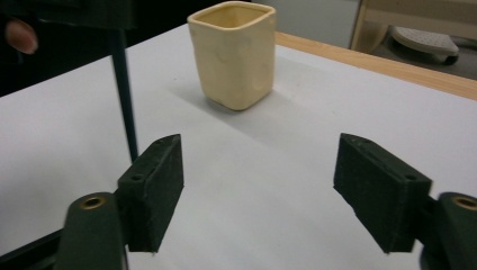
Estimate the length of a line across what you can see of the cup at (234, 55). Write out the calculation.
Physical size ≈ 9.5 cm
Edges: (195, 55), (273, 55)
Size in the image = 273 - 195 = 78 px
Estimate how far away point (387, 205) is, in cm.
7.5
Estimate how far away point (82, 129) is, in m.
0.315
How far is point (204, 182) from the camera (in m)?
0.241
